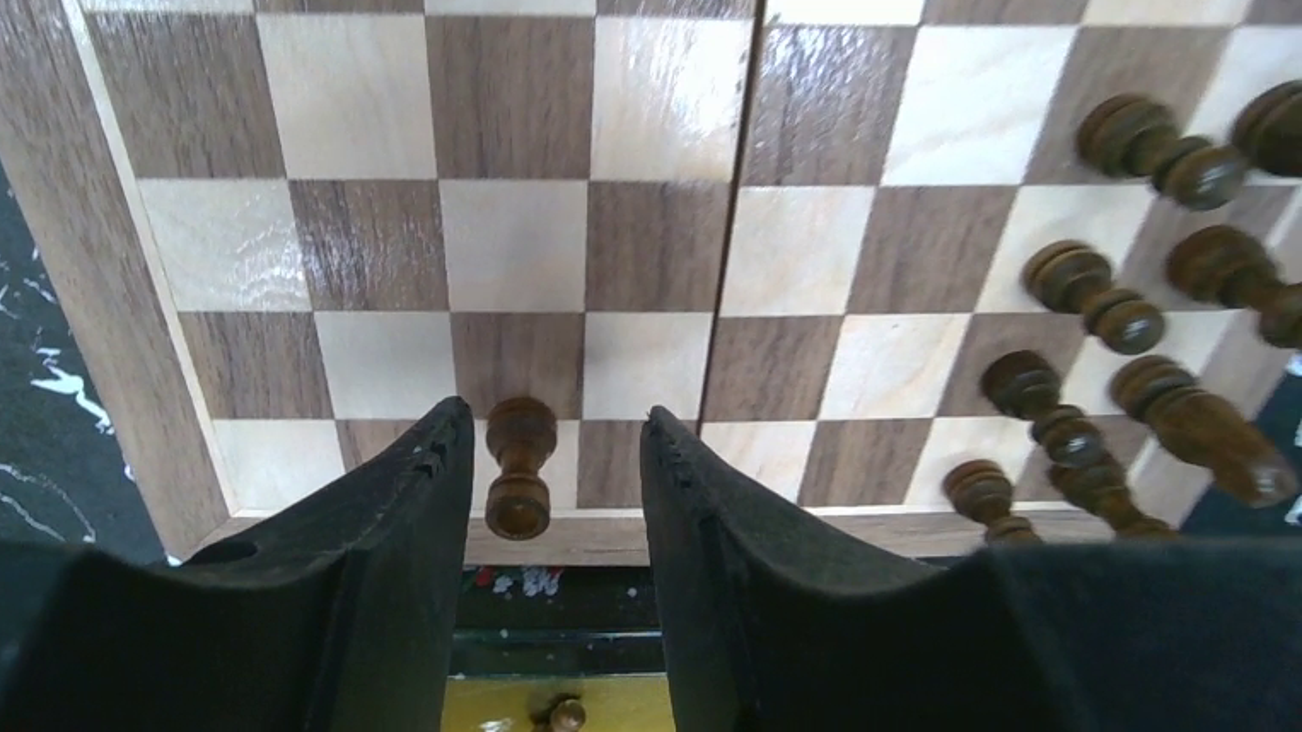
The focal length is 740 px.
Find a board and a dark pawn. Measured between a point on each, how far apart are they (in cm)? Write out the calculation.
Board: at (616, 164), depth ≈ 14.4 cm
Dark pawn: at (1133, 144), depth ≈ 13.4 cm
Difference in the image plane ≈ 9.5 cm
Depth difference = 14.4 − 13.4 = 1.0 cm
Straight-line distance = √(difference in the image plane² + depth difference²) = √(9.5² + 1.0²) = 9.6 cm
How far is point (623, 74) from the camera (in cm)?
13.4
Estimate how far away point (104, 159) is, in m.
0.141
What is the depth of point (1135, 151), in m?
0.134
